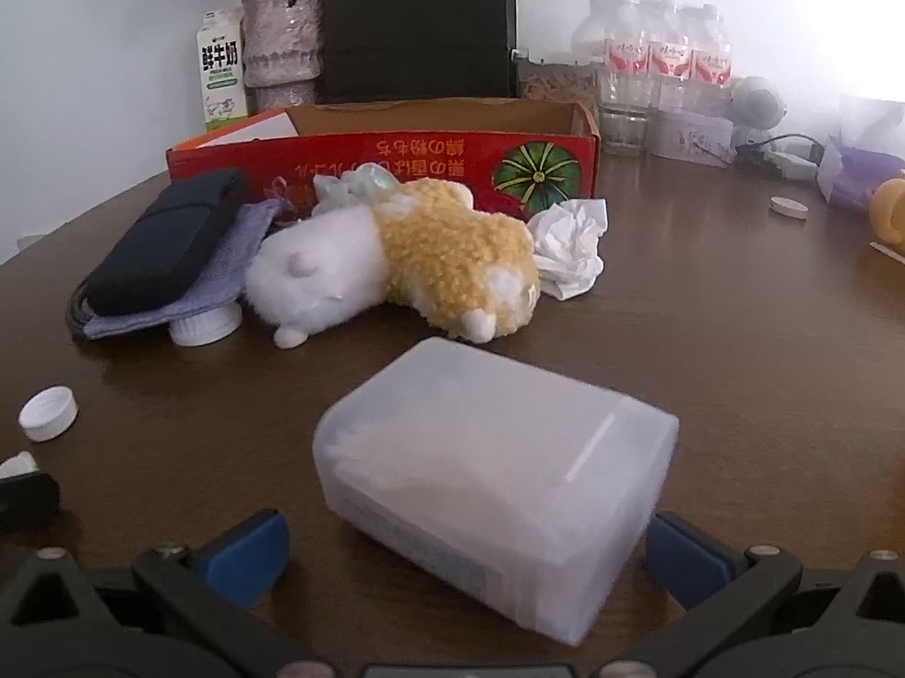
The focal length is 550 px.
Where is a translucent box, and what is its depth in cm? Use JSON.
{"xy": [489, 480], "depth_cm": 12.6}
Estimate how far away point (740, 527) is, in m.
0.160
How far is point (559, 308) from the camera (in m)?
0.280
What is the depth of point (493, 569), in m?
0.120
